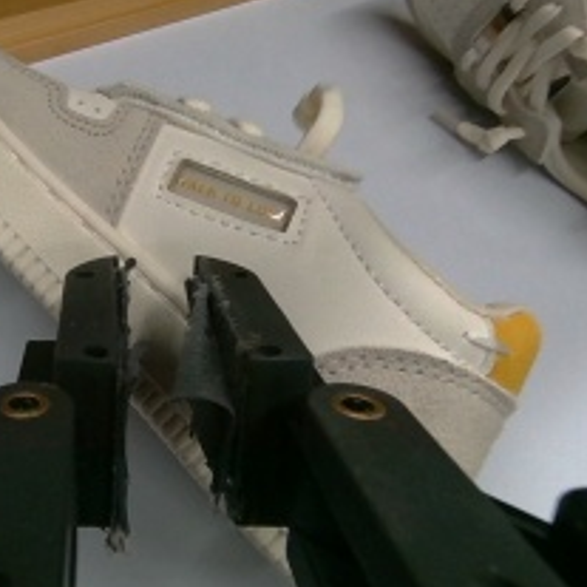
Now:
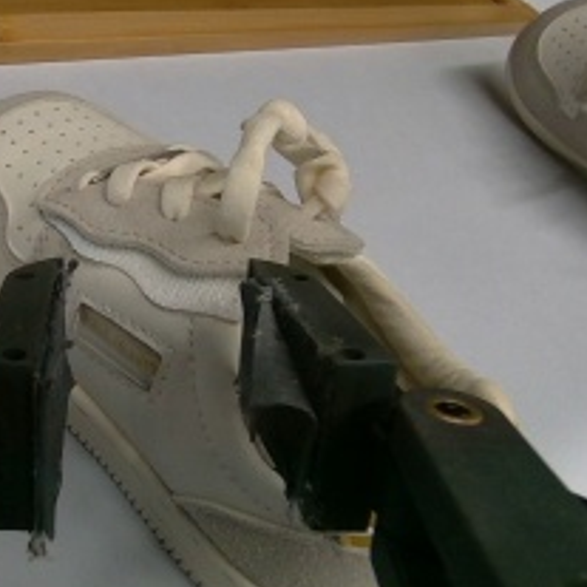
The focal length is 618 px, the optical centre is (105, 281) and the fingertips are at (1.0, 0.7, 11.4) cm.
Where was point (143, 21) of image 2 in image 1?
[14, 27]
